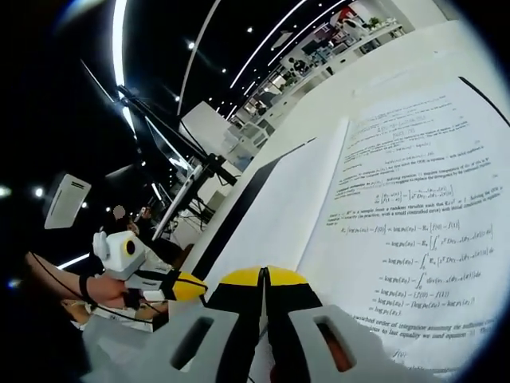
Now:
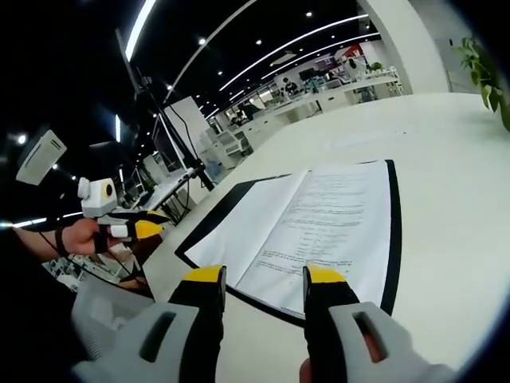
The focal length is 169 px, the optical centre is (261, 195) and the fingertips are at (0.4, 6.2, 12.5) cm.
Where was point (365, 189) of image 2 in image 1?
[460, 116]
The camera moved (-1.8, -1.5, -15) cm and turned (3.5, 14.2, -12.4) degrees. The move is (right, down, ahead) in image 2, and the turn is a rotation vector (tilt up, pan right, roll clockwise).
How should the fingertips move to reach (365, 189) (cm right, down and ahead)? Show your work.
In image 1: (460, 116)
Lens distortion: too large to triangulate
Estimated depth: about 24.1 cm
Right of the camera: about 17.1 cm
Down from the camera: about -1.0 cm
Offset = (right, down, depth) - fingertips = (17.1, -1.0, 24.1) - (0.4, 6.2, 12.5) = (16.7, -7.2, 11.6) cm
Would the fingertips close on that exact spot? no
